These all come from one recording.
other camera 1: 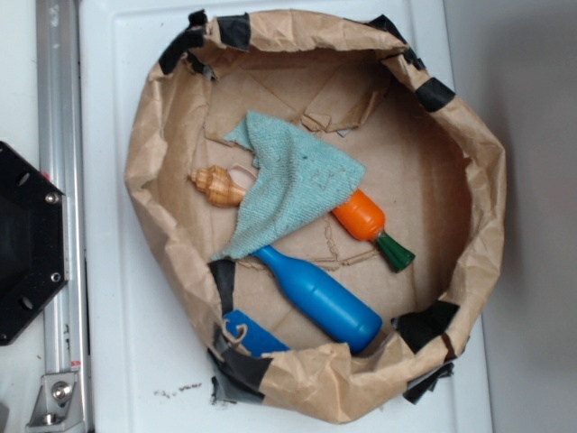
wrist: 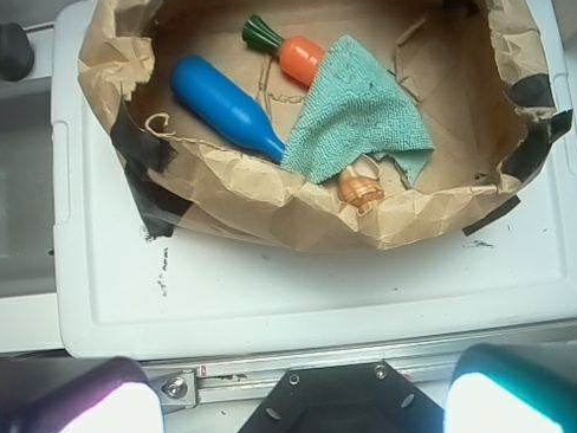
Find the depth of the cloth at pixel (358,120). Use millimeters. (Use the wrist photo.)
approximately 282 mm
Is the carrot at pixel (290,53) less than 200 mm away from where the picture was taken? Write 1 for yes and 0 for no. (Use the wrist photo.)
0
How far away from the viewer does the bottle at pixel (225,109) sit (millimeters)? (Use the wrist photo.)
approximately 286 mm
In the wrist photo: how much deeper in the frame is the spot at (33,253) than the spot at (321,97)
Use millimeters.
approximately 48 mm
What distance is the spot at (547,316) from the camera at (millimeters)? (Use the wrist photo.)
approximately 283 mm
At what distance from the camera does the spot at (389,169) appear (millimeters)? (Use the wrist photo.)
approximately 296 mm
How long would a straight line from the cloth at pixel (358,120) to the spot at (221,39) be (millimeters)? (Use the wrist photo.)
approximately 135 mm
